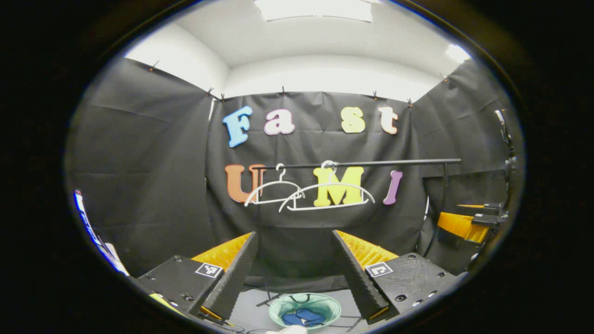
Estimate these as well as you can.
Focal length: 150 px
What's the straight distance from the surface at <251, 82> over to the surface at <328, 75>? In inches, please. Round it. approximately 36 in
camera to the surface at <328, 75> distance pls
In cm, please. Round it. approximately 137 cm
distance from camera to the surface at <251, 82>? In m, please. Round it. approximately 1.47 m
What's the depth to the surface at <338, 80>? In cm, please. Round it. approximately 124 cm
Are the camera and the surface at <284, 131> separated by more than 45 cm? yes
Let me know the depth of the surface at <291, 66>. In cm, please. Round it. approximately 143 cm
